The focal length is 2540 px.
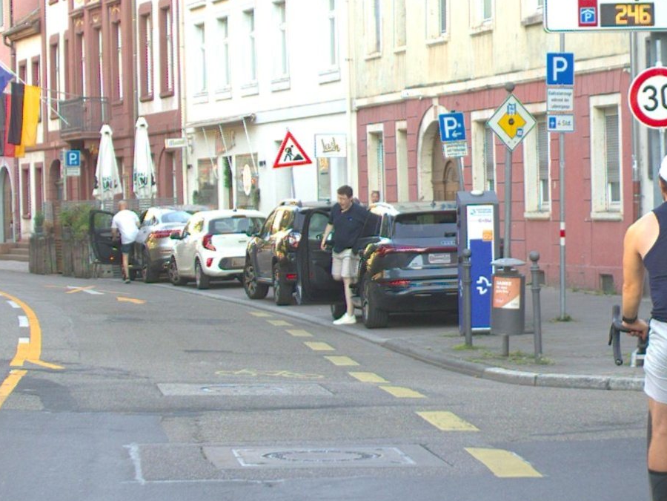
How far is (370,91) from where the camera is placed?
5517 centimetres

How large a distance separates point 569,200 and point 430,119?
302 inches

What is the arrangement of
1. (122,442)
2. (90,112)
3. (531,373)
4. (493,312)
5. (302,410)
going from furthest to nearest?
(90,112) → (493,312) → (531,373) → (302,410) → (122,442)

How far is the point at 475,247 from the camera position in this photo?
32282 mm

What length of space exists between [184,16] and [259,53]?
8.06 meters

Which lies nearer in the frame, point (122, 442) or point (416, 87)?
point (122, 442)

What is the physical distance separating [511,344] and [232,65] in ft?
130

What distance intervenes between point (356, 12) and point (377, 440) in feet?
135

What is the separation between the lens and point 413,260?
106 ft

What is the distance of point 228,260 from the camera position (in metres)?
47.9

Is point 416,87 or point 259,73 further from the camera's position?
point 259,73

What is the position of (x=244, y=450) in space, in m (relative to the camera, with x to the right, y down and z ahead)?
(-0.55, 1.22, 15.61)

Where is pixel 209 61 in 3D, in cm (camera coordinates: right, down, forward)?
(-336, -508, 6907)

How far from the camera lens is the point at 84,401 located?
19.5m

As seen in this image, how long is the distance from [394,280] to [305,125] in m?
27.7

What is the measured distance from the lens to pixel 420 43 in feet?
169

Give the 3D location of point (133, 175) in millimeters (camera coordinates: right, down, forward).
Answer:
(-5189, -1937, 66163)

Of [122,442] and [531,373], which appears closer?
[122,442]

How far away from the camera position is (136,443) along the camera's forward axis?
16368mm

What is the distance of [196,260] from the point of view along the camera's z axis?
5090cm

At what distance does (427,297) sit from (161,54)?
42997mm

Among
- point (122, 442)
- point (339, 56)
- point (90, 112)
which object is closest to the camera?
point (122, 442)

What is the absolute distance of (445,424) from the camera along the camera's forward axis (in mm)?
17455
